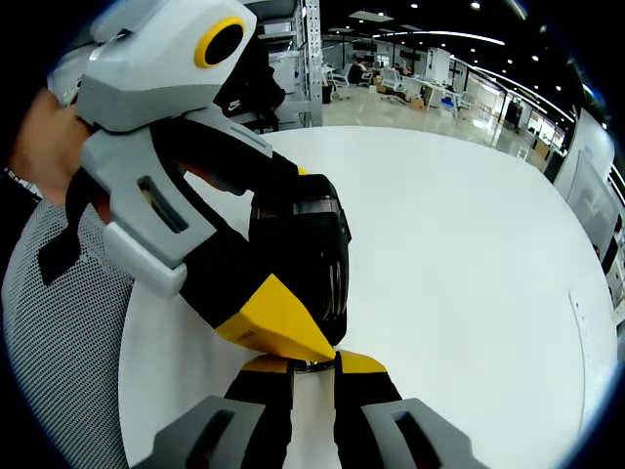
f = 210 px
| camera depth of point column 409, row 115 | 2.576 meters |
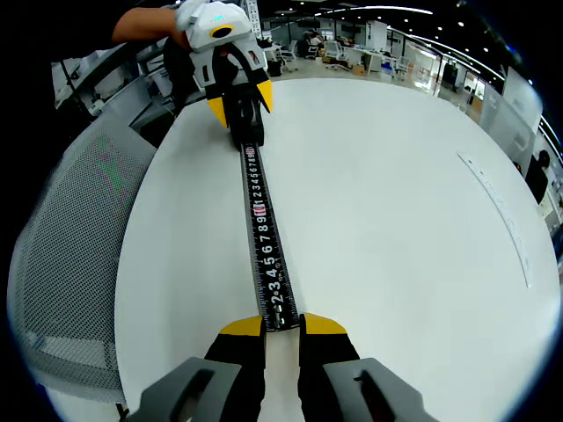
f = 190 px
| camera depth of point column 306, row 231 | 0.161 meters |
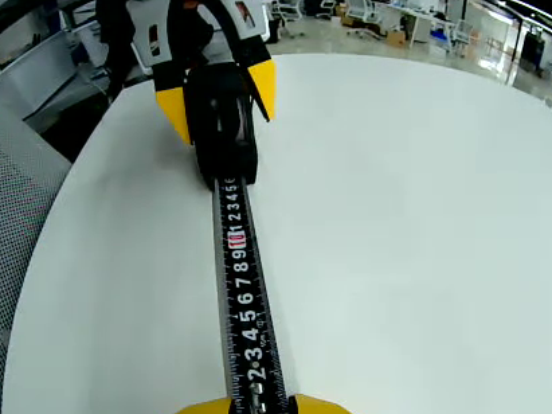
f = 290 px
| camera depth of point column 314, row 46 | 3.074 meters |
